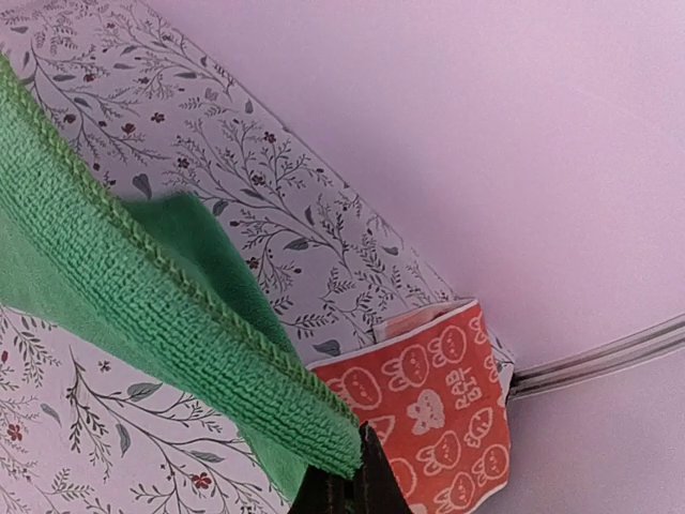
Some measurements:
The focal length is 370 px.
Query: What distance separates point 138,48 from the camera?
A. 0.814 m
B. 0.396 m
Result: B
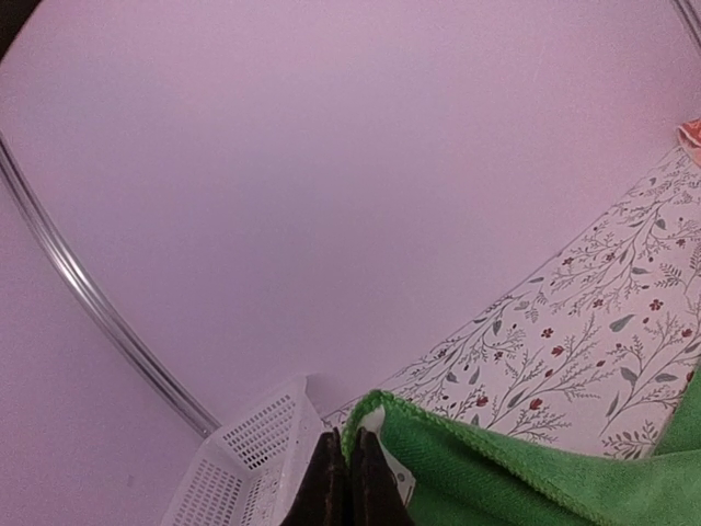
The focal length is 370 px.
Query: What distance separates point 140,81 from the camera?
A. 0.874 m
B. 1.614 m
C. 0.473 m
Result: C
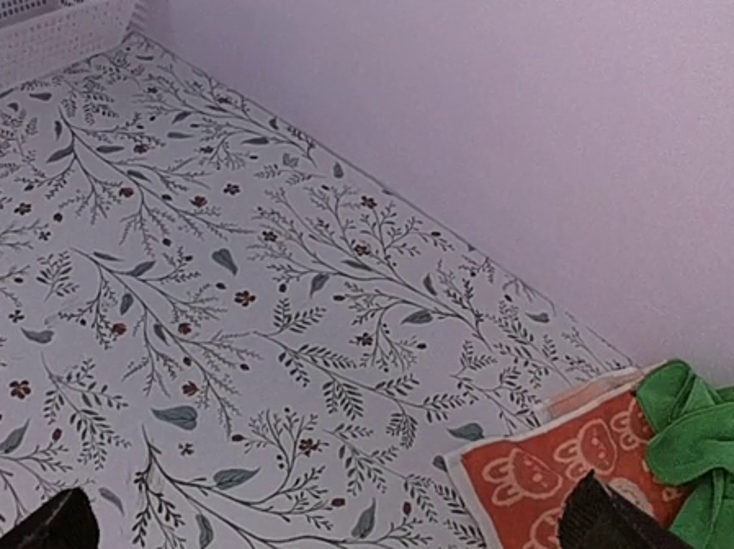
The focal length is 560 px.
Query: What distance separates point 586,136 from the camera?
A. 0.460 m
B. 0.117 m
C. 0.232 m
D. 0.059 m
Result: A
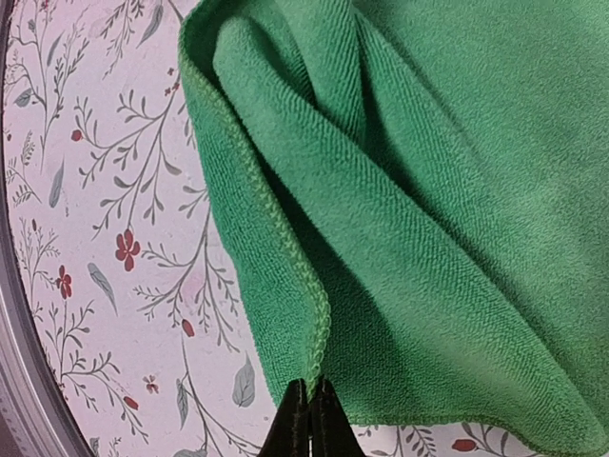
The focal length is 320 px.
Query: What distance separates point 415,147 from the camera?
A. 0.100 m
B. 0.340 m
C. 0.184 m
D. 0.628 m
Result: A
